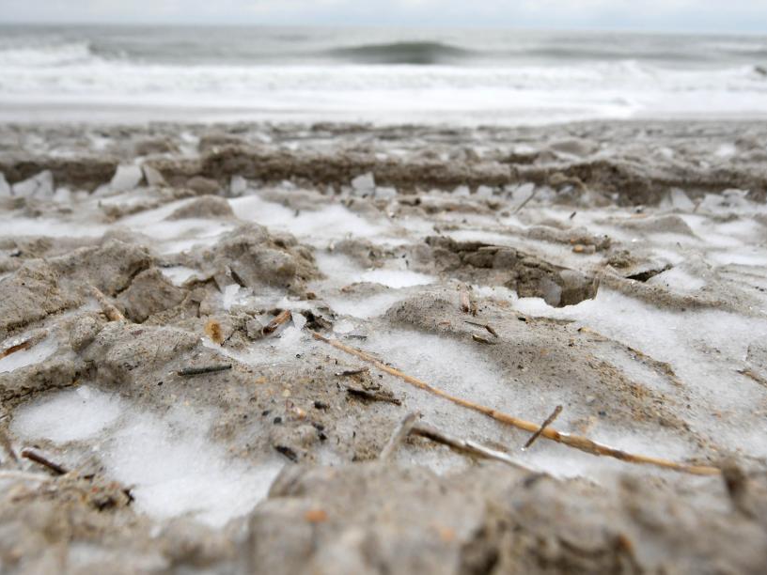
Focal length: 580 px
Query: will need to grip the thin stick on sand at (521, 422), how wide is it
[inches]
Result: Approximately 0.2 inches.
